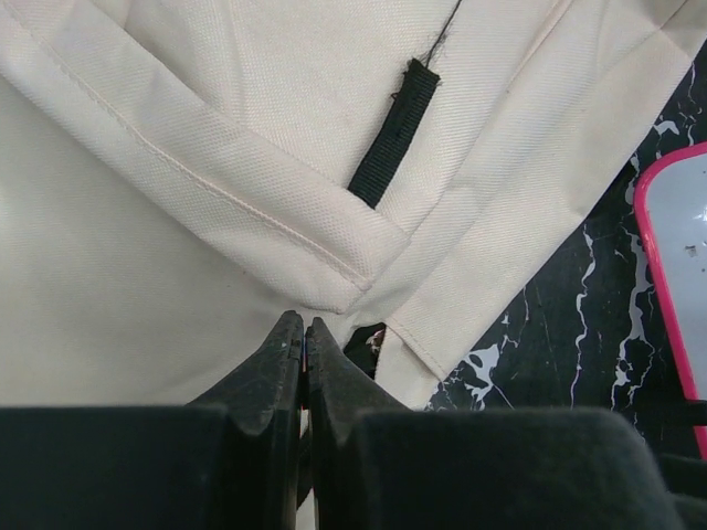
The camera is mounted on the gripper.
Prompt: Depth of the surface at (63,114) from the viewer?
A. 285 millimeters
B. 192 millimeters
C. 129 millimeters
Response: C

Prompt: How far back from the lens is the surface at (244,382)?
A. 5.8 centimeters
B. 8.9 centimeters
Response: B

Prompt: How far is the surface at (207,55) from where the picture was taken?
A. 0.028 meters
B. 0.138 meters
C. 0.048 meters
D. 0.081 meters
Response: B

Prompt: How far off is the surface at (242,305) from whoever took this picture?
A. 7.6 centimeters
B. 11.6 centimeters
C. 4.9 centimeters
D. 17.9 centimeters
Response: D

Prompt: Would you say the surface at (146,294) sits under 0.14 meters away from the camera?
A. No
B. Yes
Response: A

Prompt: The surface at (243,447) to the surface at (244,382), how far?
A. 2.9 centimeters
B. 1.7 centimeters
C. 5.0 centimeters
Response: C

